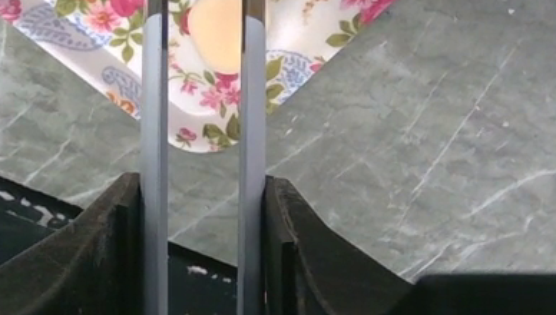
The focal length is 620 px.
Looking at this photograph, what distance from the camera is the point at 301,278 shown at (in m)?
0.091

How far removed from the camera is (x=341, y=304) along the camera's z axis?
0.075 meters

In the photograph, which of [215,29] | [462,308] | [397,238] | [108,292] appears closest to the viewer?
[462,308]

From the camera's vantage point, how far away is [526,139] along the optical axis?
308 mm

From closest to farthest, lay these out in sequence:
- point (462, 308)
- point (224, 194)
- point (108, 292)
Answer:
point (462, 308) → point (108, 292) → point (224, 194)

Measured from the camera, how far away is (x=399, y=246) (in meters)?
0.333

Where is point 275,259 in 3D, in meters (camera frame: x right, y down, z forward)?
(-0.001, 0.019, 0.122)

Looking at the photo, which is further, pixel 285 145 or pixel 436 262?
pixel 436 262

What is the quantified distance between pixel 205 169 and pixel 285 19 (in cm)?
8.2

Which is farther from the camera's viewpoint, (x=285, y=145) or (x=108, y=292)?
(x=285, y=145)

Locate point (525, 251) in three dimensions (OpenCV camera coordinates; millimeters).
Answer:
(131, 49, 347)

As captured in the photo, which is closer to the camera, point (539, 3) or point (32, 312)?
point (32, 312)

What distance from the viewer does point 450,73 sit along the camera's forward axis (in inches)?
11.13

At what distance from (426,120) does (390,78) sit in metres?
0.030

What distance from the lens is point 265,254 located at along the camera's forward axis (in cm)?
14.2

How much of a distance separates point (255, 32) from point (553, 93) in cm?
20.4

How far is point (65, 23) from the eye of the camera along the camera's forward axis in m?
0.238

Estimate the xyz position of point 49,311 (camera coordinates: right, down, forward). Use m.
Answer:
(-0.027, 0.018, 0.073)

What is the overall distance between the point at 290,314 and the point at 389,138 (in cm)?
20.1

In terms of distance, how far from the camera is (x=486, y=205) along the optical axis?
326 millimetres

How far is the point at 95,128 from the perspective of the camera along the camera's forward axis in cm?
27.1

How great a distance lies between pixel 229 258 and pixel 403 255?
0.300 feet

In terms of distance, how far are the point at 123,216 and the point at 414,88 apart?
189 millimetres
